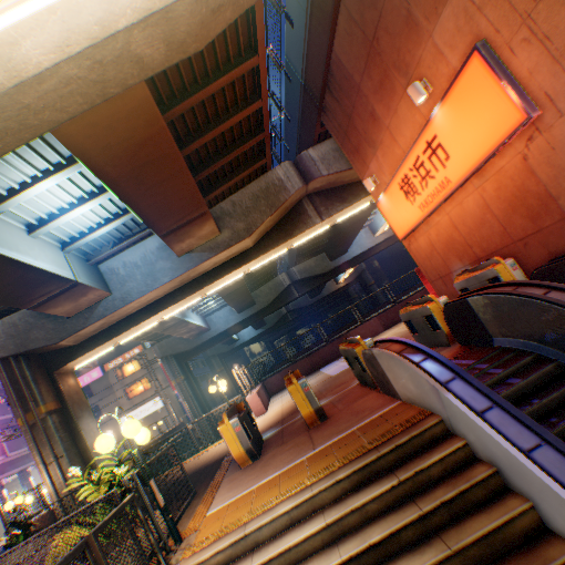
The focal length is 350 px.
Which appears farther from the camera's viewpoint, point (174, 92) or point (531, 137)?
point (174, 92)

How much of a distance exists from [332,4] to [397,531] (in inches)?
475

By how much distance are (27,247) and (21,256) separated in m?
0.69

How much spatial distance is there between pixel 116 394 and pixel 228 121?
4569cm

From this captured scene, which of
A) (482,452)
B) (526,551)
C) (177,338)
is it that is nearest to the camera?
(526,551)

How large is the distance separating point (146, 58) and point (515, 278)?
8.60 meters

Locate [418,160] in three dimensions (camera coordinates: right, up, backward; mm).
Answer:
(3538, 3181, -9700)

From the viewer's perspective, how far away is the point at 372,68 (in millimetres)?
9839

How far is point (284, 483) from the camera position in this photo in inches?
208

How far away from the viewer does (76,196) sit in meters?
11.2

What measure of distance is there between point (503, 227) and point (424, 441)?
19.5ft

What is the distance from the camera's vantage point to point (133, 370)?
47.9m

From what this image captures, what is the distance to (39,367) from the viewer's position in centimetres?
1536

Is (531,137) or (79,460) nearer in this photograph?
(531,137)

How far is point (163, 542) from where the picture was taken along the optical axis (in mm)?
4894

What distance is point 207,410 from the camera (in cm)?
3625

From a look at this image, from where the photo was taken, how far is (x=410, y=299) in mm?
20550

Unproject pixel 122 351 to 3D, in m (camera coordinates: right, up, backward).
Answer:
(-35.16, -15.33, -75.19)

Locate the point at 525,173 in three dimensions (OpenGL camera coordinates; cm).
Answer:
(469, 208, -724)

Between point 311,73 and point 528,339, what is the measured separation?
1164 centimetres

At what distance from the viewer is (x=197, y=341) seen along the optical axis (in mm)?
36304

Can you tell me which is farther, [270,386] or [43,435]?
[270,386]

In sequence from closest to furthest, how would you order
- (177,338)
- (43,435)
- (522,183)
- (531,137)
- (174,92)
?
(531,137) < (522,183) < (174,92) < (43,435) < (177,338)
